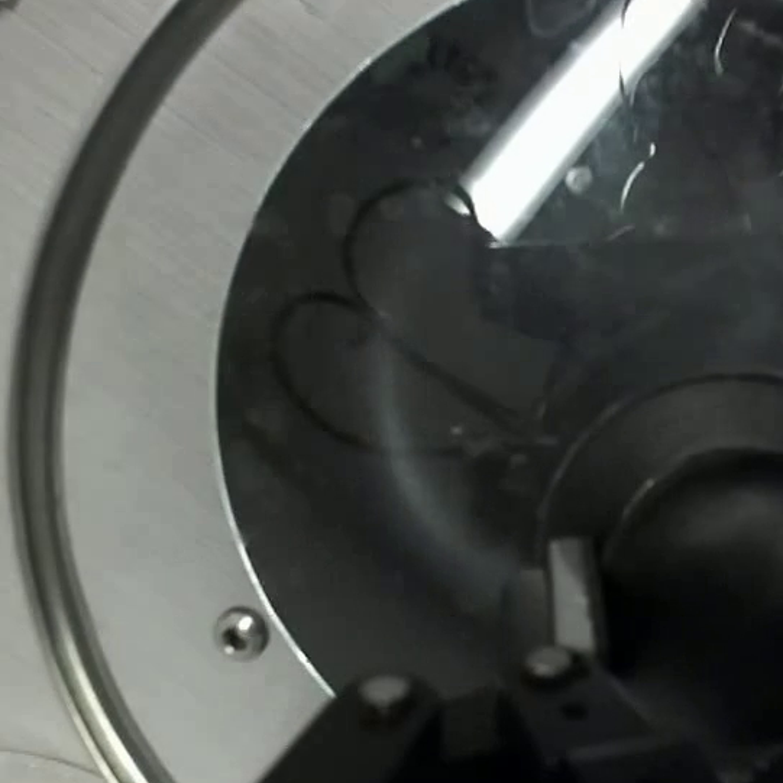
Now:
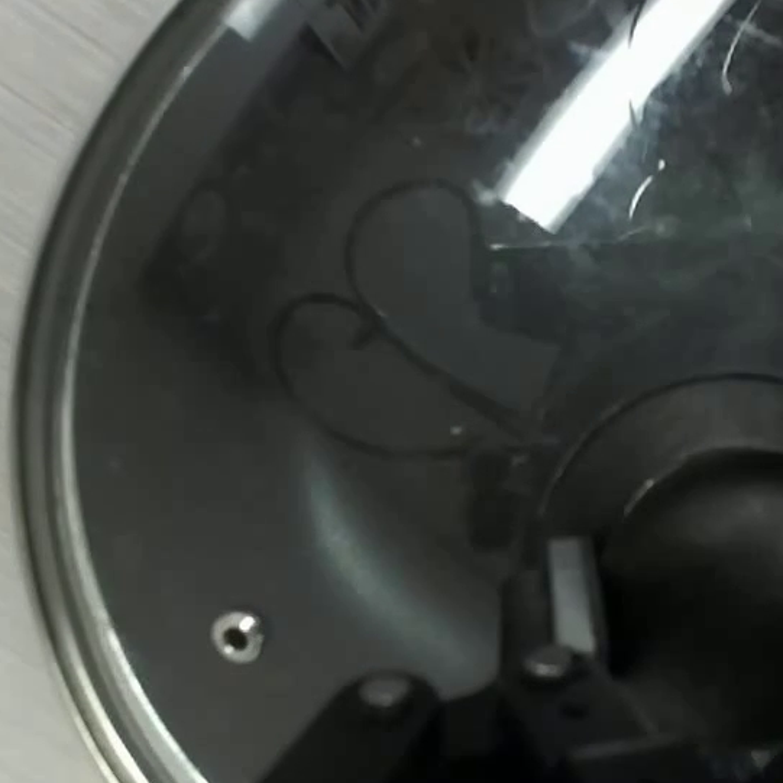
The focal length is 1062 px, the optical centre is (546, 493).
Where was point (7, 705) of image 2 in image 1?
[152, 607]
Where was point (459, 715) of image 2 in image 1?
on the gripper
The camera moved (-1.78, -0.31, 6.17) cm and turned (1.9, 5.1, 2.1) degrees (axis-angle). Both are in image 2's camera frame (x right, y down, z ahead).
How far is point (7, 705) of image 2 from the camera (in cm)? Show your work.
Match in image 1: (152, 607)
Lens distortion: small
Without the rotation = (152, 607) rotated by (-1.9, -5.1, -2.1) degrees = (44, 665)
Disparity in y = 665 - 705 = -40 px
Pixels from centre = 665 - 493 = 172 px
Depth = (focal length * move down - pixels from centre * move ahead) / disparity = (1062 * (-0.31) - 172 * 6.17) / (-40) = (-329.22 - 1061.24) / (-40) = -1390.46 / (-40) = 34.8 cm
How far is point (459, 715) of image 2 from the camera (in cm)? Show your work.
Match in image 1: it moves with the camera, so can't triangulate
Estimated depth ~ 12.2 cm
